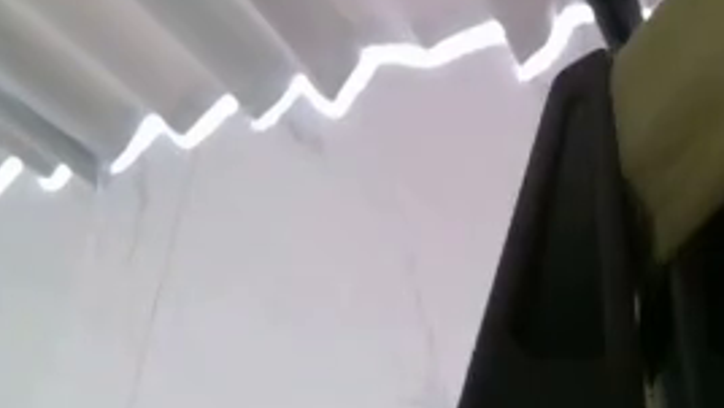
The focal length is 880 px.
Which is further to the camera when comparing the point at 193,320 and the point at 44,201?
the point at 44,201

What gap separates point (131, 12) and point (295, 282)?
0.534 m

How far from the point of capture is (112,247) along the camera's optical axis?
5.752 feet

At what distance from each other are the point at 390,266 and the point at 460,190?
0.163m

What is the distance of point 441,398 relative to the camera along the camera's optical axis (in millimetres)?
1264

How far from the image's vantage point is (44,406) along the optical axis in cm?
163.6

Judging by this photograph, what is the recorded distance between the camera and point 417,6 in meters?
1.549

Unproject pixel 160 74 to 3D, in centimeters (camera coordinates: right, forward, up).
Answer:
(-35.5, 170.7, 24.2)

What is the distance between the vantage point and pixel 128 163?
1.845 metres

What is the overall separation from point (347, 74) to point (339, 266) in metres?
0.385

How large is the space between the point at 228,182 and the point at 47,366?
1.392ft

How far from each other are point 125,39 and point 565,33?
767mm

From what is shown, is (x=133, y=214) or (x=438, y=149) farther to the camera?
(x=133, y=214)

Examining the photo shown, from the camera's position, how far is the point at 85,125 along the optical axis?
180.3cm

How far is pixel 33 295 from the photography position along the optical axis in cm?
178.2

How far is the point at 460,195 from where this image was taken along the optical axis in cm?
143.5

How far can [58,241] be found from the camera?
182.8cm

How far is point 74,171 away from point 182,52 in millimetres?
368

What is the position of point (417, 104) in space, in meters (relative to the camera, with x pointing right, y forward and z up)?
(0.103, 1.575, 0.178)

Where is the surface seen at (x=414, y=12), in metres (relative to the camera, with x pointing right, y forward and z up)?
(0.097, 1.564, 0.341)
